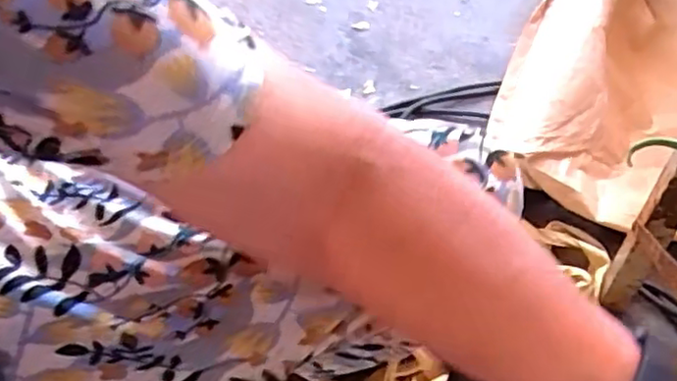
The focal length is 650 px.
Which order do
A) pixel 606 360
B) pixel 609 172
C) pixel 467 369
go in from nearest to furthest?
pixel 606 360 < pixel 467 369 < pixel 609 172

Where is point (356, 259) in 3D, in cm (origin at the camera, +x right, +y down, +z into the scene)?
(0.8, 2.5, 25.3)

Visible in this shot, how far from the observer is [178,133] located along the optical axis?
0.693 feet

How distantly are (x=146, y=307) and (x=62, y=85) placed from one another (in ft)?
0.519

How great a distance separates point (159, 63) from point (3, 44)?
0.118 ft

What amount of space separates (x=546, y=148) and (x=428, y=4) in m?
0.366

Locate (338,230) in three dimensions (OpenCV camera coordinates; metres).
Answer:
(0.002, 0.014, 0.247)

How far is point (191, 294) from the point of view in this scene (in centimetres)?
32.3

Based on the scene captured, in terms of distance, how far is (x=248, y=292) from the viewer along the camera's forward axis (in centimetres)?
31.9

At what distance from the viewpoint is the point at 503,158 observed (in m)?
0.317

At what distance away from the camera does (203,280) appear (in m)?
0.319

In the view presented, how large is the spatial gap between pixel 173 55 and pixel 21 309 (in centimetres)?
17.2

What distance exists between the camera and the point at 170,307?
0.328m

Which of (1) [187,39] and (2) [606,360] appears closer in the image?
(1) [187,39]

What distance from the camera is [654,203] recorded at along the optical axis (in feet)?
1.732

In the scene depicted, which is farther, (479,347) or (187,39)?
(479,347)

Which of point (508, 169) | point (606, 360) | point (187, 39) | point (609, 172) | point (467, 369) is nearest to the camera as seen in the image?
point (187, 39)

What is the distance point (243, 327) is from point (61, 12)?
17.8 cm

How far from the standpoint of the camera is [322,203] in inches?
9.59

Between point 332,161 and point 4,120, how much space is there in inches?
3.84

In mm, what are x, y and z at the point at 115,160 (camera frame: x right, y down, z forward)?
(-65, -10, 219)

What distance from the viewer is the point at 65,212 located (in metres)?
0.340

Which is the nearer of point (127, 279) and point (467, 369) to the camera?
point (467, 369)
